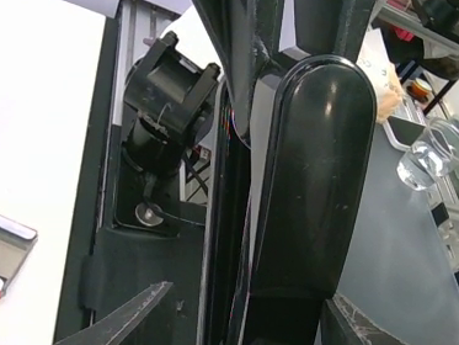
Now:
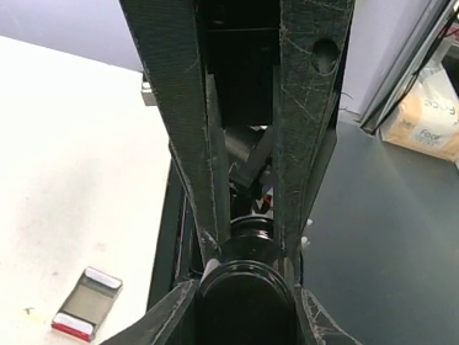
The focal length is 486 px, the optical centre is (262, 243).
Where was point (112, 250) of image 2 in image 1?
[25, 197]
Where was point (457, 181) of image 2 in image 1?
[384, 143]
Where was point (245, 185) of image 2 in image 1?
[177, 131]
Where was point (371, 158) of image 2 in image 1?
hidden
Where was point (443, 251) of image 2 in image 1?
[369, 212]
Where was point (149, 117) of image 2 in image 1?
[66, 50]
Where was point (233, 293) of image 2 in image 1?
moved
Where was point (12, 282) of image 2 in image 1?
out of view
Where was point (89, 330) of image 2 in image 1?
out of view
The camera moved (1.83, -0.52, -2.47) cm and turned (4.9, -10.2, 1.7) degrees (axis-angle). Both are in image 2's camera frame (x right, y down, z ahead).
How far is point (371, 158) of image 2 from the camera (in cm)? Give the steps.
Match in image 1: hidden, so can't triangulate
Depth ≈ 77.7 cm
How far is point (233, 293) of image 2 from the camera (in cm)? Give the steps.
Match in image 1: it moved, so can't triangulate
Depth ≈ 12.9 cm
